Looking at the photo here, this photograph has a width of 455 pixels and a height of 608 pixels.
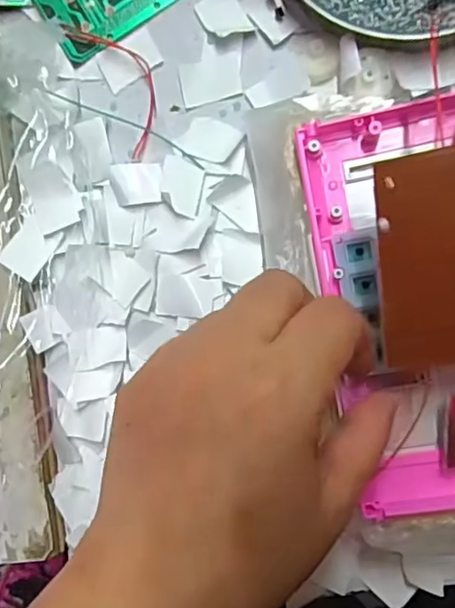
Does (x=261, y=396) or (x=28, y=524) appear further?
(x=28, y=524)

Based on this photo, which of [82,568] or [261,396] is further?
[82,568]

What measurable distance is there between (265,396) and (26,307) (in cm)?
17.3

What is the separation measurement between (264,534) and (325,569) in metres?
0.132

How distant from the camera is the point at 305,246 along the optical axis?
0.833ft

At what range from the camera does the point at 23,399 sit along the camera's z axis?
297mm

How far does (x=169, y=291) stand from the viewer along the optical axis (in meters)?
0.289

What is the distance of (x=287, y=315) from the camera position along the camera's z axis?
19.5cm

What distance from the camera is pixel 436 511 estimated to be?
0.239 metres

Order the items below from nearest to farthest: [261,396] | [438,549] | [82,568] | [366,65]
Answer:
[261,396], [82,568], [438,549], [366,65]

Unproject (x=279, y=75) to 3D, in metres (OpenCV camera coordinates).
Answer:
(0.025, -0.110, 0.291)

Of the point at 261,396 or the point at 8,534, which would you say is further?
the point at 8,534

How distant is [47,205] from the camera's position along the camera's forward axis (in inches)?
11.70

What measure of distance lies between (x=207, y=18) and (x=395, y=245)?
0.166m

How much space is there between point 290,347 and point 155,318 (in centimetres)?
12.7

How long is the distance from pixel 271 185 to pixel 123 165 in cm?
8.1

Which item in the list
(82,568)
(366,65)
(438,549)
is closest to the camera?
(82,568)

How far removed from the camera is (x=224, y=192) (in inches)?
11.55

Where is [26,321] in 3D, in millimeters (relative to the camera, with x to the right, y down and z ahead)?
(-101, 9, 297)

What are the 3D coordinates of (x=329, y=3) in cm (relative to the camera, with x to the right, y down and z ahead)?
(4.6, -13.6, 27.5)

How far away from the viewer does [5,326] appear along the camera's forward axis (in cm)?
29.5

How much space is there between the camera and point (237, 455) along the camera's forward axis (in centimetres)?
16.5
